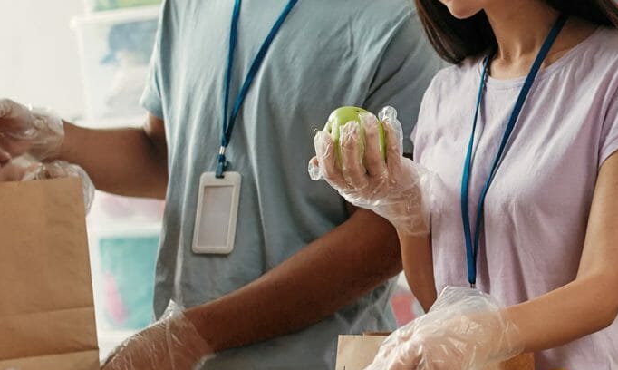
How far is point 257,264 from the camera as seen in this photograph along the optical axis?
209 centimetres

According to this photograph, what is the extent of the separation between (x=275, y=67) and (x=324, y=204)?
242 millimetres

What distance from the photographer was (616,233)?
151 centimetres

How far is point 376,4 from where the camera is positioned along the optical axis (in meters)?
2.11

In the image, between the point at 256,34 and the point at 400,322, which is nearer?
the point at 256,34

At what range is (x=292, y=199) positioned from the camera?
2.07 meters

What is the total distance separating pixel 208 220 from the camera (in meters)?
2.12

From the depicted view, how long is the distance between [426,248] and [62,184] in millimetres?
545

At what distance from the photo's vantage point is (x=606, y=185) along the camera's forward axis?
1.53 metres

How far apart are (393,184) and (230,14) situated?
0.70 m

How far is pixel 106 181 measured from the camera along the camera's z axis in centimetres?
239

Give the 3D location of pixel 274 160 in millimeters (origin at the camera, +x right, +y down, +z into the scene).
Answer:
(-55, -40, 2083)

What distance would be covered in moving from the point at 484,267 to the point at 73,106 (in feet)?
10.8

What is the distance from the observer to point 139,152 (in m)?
2.43

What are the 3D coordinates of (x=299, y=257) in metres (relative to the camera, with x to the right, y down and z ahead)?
(-0.01, 0.11, 1.98)

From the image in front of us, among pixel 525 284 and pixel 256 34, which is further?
pixel 256 34

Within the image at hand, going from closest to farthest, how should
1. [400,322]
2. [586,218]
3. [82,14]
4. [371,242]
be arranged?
[586,218] < [371,242] < [400,322] < [82,14]

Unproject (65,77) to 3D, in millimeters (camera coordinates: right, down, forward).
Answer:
(-874, -390, 4773)

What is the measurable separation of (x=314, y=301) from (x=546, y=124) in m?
0.54

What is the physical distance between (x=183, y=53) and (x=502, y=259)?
0.88m

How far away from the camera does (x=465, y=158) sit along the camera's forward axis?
5.45ft

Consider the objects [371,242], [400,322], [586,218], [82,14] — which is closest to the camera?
[586,218]
